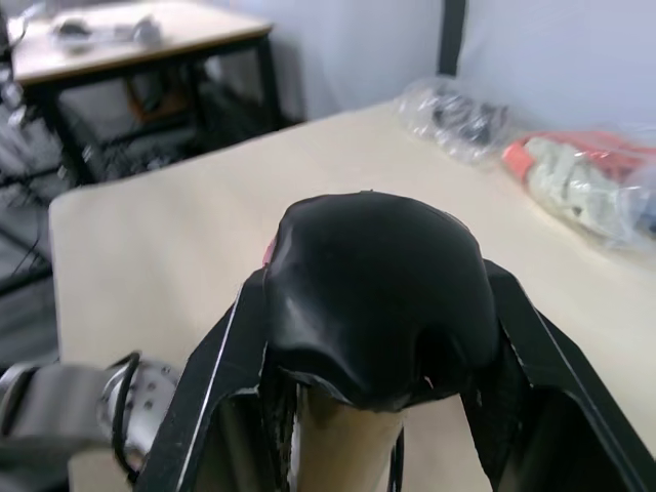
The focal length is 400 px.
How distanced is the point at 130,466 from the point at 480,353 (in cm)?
28.9

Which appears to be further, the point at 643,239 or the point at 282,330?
the point at 643,239

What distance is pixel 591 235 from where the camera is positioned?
508mm

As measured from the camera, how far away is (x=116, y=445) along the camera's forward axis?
10.11 inches

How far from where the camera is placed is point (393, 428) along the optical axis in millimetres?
85

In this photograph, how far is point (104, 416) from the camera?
0.275 meters

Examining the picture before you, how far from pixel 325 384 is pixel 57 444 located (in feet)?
0.994

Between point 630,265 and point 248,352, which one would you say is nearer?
point 248,352

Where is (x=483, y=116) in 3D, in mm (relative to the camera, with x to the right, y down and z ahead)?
(263, -213, 667)

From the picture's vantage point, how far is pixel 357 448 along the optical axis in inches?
3.29

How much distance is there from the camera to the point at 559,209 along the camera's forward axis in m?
0.534

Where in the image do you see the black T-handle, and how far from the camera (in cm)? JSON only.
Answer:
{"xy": [374, 292], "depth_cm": 5.9}

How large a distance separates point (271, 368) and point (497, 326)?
0.123ft

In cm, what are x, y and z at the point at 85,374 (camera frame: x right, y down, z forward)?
(-17.5, 9.6, 28.8)

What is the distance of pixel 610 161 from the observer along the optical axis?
54.4 cm

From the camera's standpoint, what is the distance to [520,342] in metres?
0.063

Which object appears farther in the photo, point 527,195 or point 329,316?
point 527,195

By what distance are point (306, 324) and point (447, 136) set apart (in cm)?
70.2
